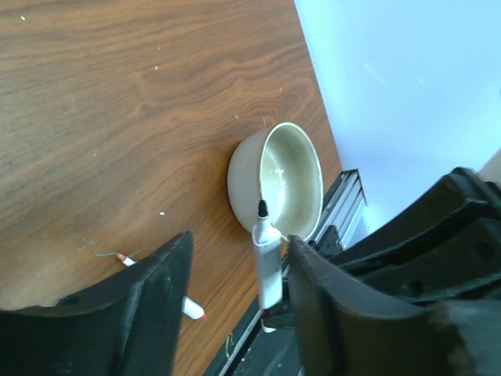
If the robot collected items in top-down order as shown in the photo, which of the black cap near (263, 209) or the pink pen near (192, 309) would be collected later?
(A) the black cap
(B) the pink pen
(B) the pink pen
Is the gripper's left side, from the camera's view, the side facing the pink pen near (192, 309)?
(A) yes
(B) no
(A) yes
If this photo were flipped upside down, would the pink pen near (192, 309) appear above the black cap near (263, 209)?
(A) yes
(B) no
(A) yes
